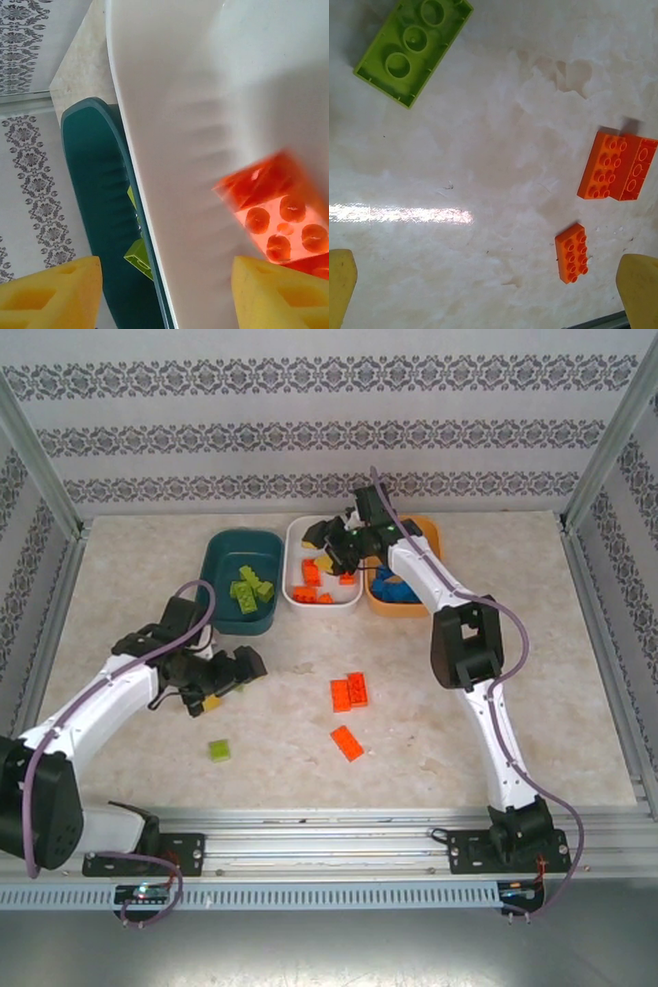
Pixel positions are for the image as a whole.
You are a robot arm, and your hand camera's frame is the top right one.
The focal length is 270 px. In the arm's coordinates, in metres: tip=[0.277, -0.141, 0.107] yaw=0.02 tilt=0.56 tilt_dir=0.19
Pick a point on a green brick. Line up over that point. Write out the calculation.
Green brick: pixel (414, 49)
Spot straight below the gripper: (408, 175)
Error right in the image ≈ 0.006 m
Error up in the image ≈ 0.072 m
Image right, in the arm's axes = (cos(yaw), sin(yaw)) = (cos(0.02), sin(0.02)) = (1.000, 0.020)
Image up, in the arm's axes = (-sin(yaw), cos(yaw)) = (-0.020, 1.000)
Move = error right · image right + error up · image up = 0.006 · (1.000, 0.020) + 0.072 · (-0.020, 1.000) = (0.005, 0.072) m
New position = tip + move = (0.277, -0.141) + (0.005, 0.072) = (0.282, -0.069) m
Length of the move = √(0.005² + 0.072²) = 0.072 m
Lined up before moving (within 0.02 m)? 0.072 ≥ 0.02, so no
